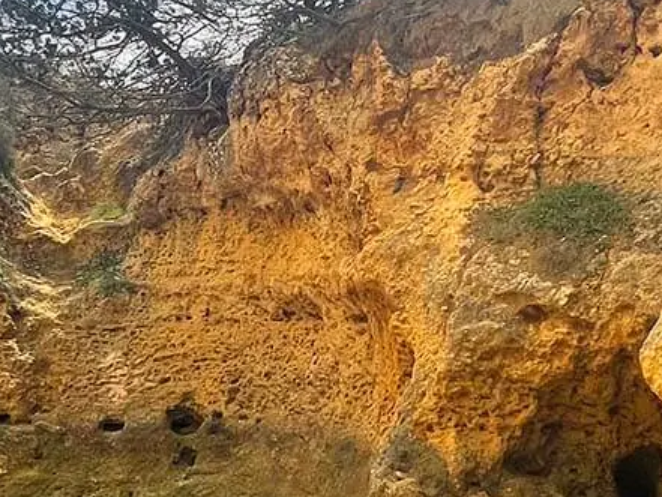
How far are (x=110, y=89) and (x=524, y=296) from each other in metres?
8.81

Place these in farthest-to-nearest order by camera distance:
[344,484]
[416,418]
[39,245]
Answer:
[39,245] → [344,484] → [416,418]

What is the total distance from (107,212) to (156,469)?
4.60 meters

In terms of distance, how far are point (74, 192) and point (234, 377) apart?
5988 mm

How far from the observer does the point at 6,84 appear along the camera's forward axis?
14.5 m

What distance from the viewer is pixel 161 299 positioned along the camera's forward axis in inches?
498

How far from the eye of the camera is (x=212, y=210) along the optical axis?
41.3 feet

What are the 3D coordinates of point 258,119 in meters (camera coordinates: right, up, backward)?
(-0.93, 1.59, -11.66)

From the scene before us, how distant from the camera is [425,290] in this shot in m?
8.67

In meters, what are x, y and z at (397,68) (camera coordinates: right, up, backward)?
(0.65, 1.90, -10.25)

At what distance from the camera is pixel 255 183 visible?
11923mm

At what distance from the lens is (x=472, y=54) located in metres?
9.70

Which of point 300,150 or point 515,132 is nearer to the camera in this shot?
point 515,132

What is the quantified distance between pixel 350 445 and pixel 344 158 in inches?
125

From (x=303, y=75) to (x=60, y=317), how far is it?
473 centimetres

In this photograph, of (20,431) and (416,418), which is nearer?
(416,418)

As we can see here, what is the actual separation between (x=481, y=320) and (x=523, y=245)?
0.74 metres

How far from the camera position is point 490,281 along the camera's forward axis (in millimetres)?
7775

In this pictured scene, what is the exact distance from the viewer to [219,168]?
41.0 ft

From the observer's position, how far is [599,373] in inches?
288

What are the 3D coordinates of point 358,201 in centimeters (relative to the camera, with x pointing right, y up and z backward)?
(25, 50, -1034)

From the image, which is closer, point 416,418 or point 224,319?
point 416,418

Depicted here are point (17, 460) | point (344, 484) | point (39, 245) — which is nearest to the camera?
point (344, 484)
